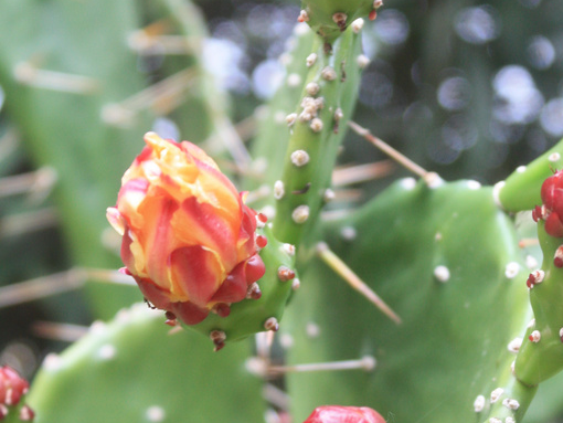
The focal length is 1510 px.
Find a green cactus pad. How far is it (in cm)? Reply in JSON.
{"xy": [433, 308], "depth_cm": 33.8}
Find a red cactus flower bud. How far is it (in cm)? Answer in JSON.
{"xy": [186, 232], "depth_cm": 25.2}
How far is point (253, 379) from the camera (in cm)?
39.8
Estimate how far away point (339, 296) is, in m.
0.371
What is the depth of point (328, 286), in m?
0.374
